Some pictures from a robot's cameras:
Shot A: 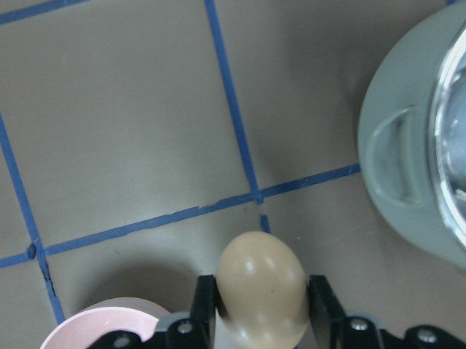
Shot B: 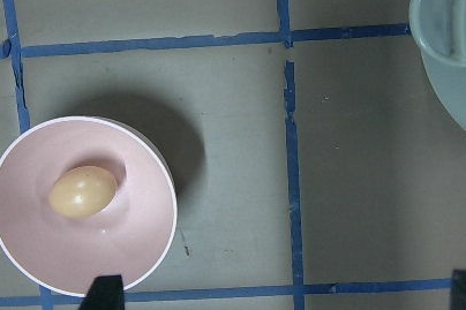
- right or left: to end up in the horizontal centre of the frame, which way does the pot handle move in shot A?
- left
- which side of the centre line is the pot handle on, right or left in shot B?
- right
